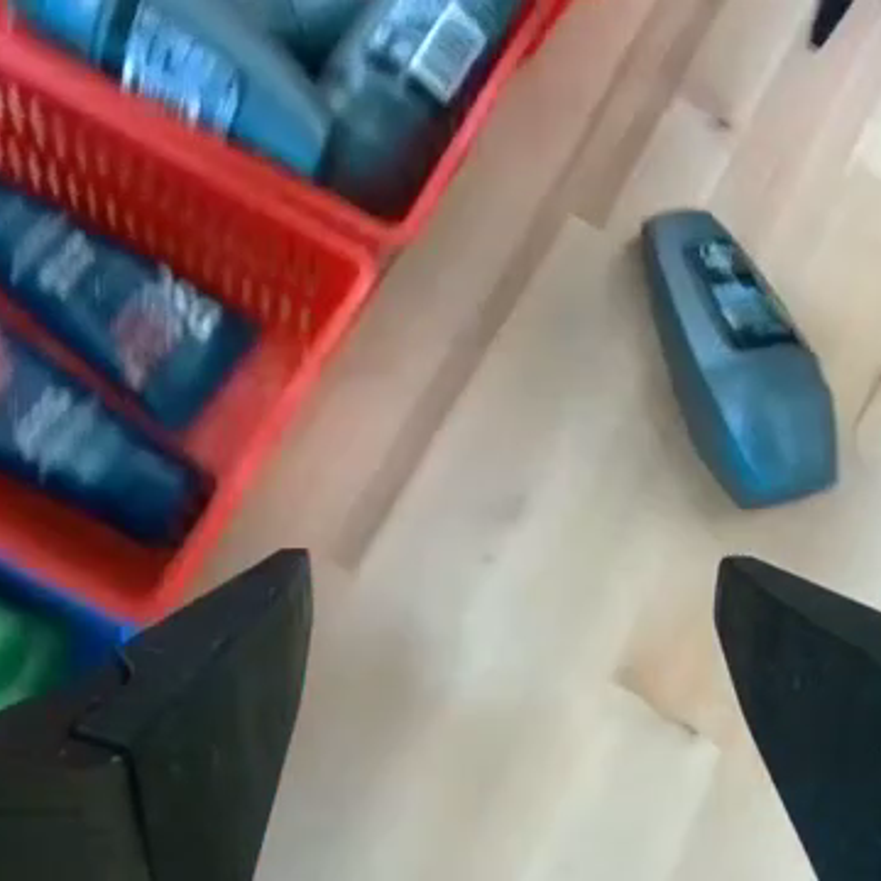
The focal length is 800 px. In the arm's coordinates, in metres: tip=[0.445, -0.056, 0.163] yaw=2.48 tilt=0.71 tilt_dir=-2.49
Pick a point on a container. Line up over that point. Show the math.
Container: at (747, 385)
Going straight down, the gripper lands at: (377, 662)
Error right in the picture ≈ 0.106 m
Error up in the picture ≈ 0.081 m
Picture right, in the arm's axes = (cos(yaw), sin(yaw)) = (cos(2.48), sin(2.48)) = (-0.789, 0.614)
Picture up, in the arm's axes = (-sin(yaw), cos(yaw)) = (-0.614, -0.789)
Move = error right × picture right + error up × picture up = 0.106 × (-0.789, 0.614) + 0.081 × (-0.614, -0.789) = (-0.133, 0.001) m
Goal = tip + move = (0.445, -0.056) + (-0.133, 0.001) = (0.312, -0.055) m
Length of the move = √((-0.133)² + 0.001²) = 0.133 m
Lined up to begin with (within 0.02 m)? 0.133 ≥ 0.02, so no
